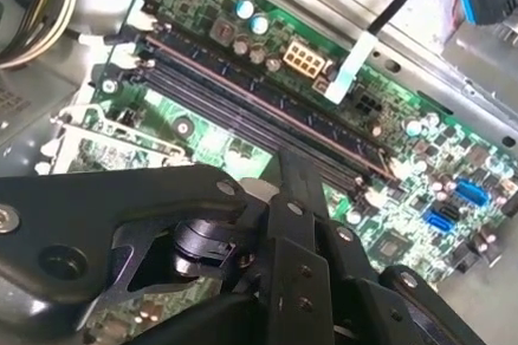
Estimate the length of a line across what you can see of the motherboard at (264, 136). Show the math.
True span ≈ 24.3 cm
Endpoints: (111, 52), (493, 263)
Apparent span = √((493 − 111)² + (263 − 52)²) = 436 px
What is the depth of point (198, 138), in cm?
26.0
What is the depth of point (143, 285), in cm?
9.9
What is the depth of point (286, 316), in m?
0.077
